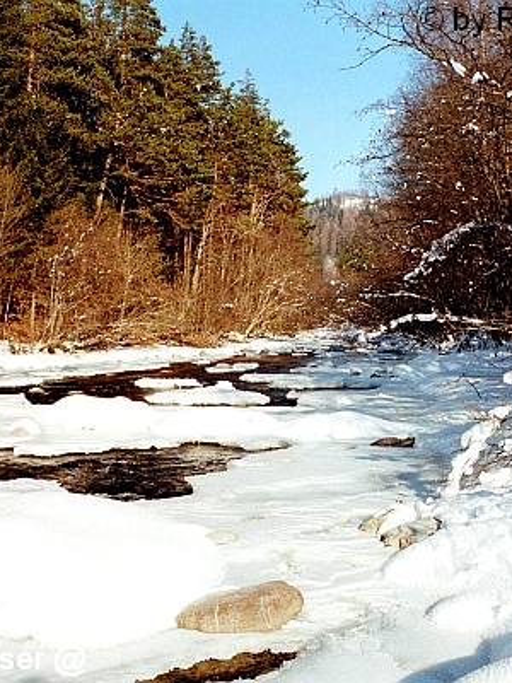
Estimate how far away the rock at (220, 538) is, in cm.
575.8
